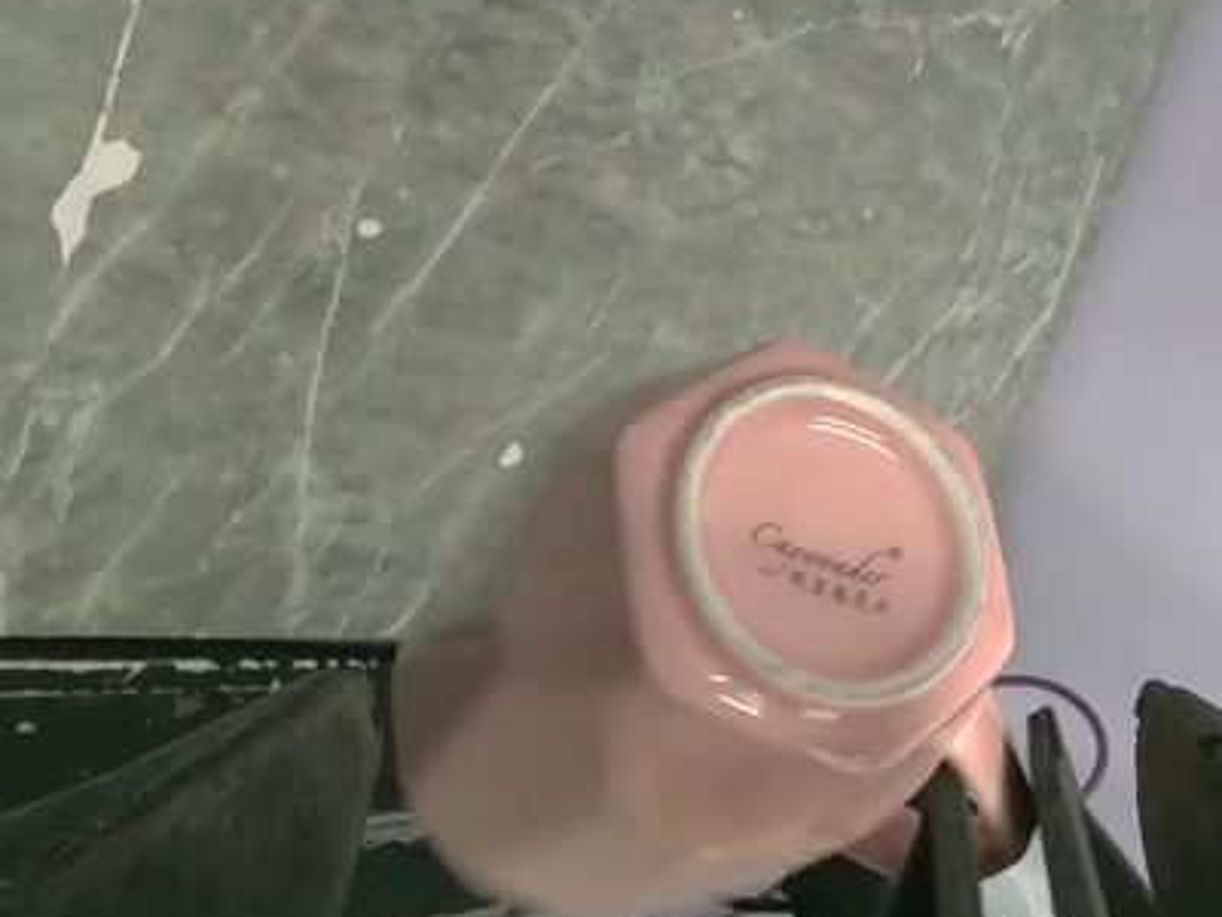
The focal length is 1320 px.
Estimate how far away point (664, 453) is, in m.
0.17
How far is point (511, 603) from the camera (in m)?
0.19
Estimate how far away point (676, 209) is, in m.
0.50
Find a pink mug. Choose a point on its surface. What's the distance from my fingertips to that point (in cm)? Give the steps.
Where the fingertips would meet: pixel (749, 710), depth ≈ 14.9 cm
Pink mug: pixel (695, 698), depth ≈ 16.1 cm
Forward = object depth - fingertip depth = 16.1 - 14.9 = 1.2 cm
Right of the fingertips ≈ -0.7 cm
Down from the fingertips ≈ 0.0 cm
Straight-line distance = sqrt(forward^2 + right^2 + down^2) = sqrt(1.2^2 + (-0.7)^2 + 0.0^2) = 1.4 cm
